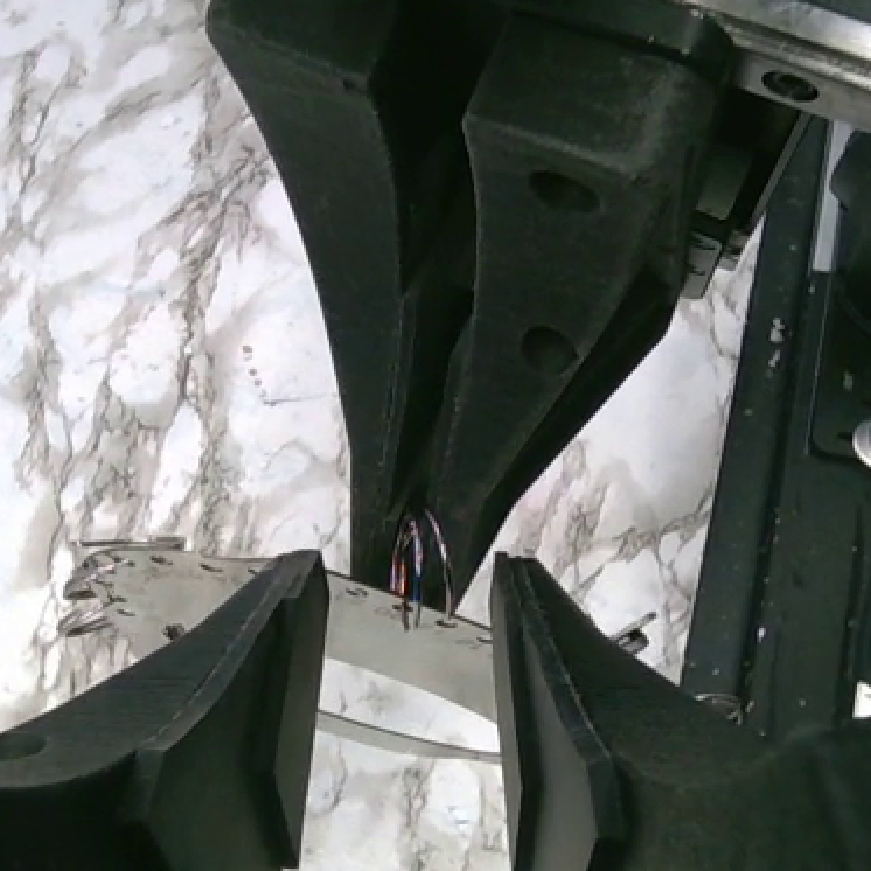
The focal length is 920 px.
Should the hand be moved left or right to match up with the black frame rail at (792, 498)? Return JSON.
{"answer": "right"}
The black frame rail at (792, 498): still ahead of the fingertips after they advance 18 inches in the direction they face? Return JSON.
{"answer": false}
